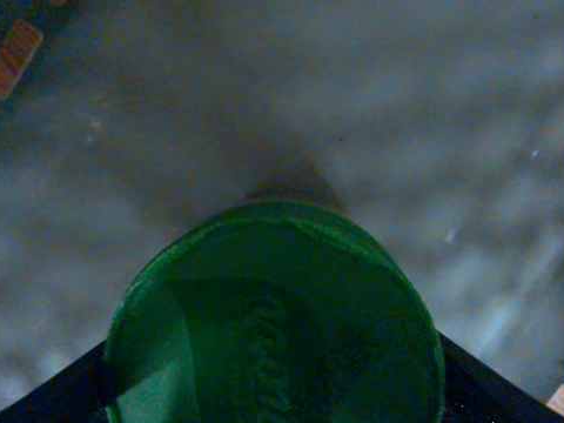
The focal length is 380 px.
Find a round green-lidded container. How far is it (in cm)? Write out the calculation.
Location: (272, 329)
Opposite edges: (116, 311), (428, 311)
Span in the image = 428 - 116 = 312 px
Physical span ~ 6.0 cm
Depth = focal length * physical span / span in the image = 380 * 6.0 / 312 = 7.3 cm
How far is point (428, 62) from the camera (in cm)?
15.1
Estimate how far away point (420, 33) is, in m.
0.15
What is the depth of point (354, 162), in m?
0.15
